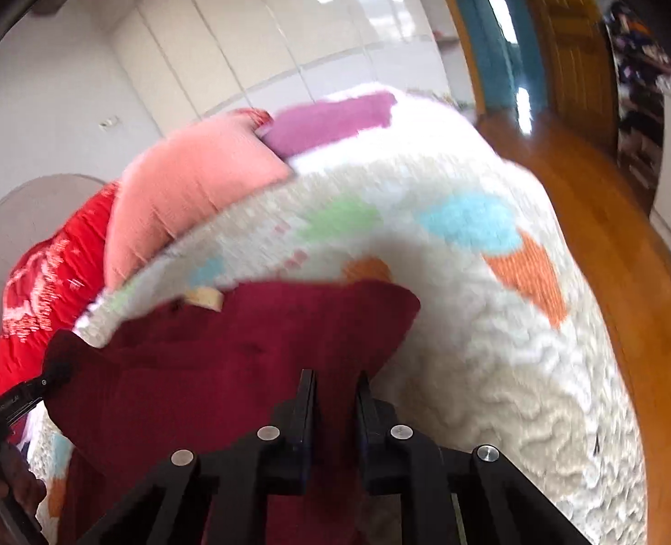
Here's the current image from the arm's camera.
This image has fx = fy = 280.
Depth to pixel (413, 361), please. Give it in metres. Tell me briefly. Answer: Pixel (413, 361) is at a depth of 0.159 m.
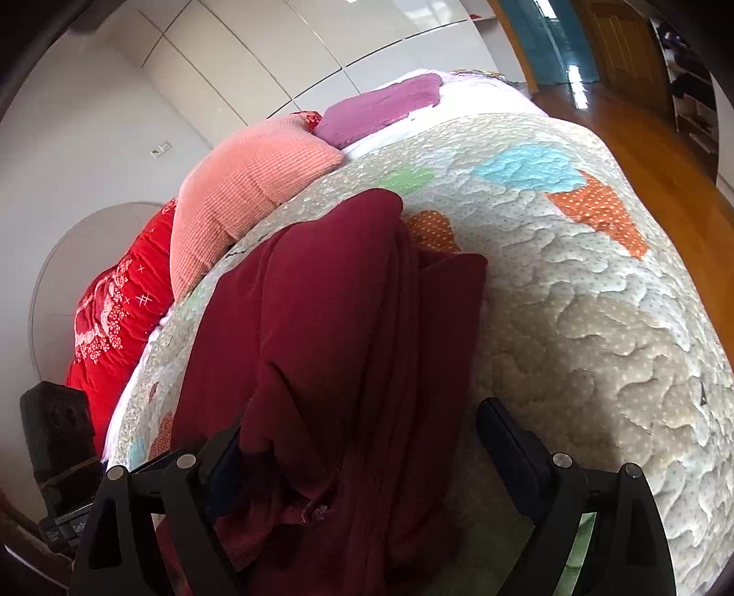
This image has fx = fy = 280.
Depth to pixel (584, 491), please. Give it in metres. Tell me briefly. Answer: Pixel (584, 491) is at a depth of 0.048 m.
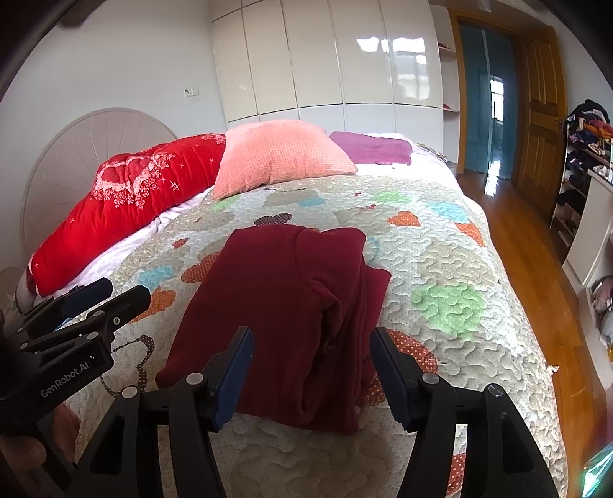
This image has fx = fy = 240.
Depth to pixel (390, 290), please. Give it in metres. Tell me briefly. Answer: Pixel (390, 290) is at a depth of 0.280 m.
